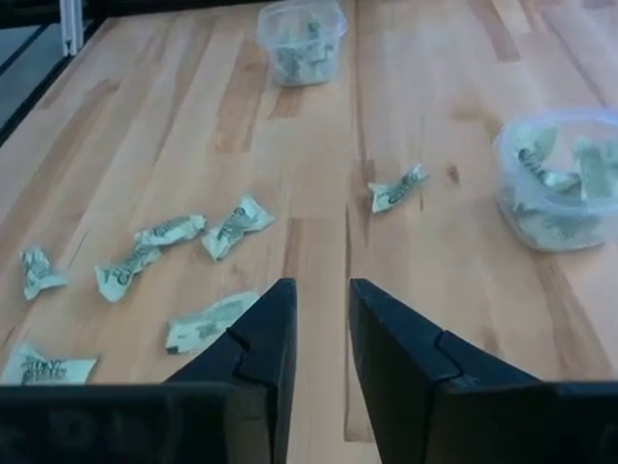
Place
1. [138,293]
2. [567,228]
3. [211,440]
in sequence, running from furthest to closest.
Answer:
[138,293] > [567,228] > [211,440]

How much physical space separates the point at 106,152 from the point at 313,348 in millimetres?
286

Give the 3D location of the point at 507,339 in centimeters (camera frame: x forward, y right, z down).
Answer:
(24.5, 11.3, 6.2)

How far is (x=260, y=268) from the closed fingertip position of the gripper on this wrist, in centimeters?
18.8

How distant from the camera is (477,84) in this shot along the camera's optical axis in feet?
1.342

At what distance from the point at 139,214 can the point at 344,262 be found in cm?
17.4

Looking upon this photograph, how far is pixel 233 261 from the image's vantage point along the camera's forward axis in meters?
0.299

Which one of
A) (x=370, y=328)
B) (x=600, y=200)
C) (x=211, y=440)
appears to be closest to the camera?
(x=211, y=440)

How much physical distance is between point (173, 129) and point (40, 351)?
23.5 centimetres

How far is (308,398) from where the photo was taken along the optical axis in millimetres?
234

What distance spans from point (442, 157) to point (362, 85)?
0.129 m

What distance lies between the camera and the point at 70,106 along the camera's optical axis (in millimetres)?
460

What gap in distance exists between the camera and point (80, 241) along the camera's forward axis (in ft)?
1.067

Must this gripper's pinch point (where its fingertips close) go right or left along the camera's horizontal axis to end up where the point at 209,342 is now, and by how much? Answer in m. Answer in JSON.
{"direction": "left", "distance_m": 0.067}

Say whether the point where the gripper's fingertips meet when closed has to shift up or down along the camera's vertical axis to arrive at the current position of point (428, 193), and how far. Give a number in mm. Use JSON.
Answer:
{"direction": "up", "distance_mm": 47}

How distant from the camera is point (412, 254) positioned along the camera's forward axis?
289mm

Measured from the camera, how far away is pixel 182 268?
0.299m

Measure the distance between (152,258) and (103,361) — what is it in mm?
78

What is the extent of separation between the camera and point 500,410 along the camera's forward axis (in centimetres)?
4.9

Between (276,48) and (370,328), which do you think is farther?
(276,48)

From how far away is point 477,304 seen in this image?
0.261 meters

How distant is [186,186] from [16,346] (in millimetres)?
170

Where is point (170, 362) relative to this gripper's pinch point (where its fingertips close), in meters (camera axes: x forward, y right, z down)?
(0.144, -0.090, 0.062)

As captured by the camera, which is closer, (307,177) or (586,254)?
(586,254)

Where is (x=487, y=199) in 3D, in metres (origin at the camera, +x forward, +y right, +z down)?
(0.314, 0.130, -0.024)

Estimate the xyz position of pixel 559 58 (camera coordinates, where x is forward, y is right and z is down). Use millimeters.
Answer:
(422, 247, -171)

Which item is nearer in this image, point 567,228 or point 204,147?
point 567,228
